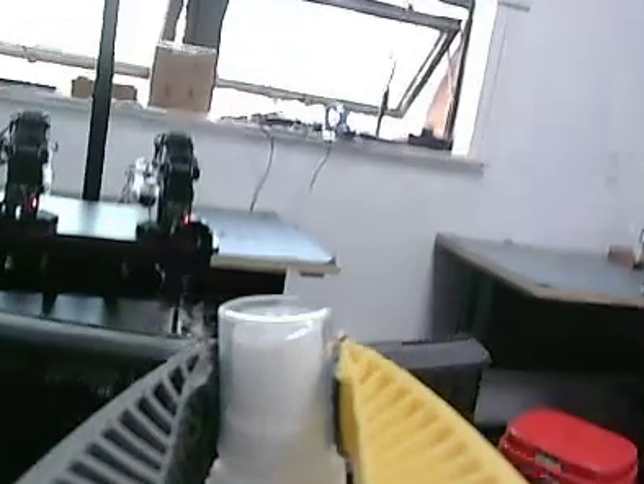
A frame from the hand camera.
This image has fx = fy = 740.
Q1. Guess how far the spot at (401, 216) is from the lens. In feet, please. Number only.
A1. 7.9

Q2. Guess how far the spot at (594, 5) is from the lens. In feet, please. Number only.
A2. 8.4

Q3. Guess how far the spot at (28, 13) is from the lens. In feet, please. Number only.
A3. 7.1

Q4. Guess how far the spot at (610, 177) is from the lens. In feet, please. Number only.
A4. 8.9

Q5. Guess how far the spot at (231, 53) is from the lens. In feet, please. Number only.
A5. 7.7

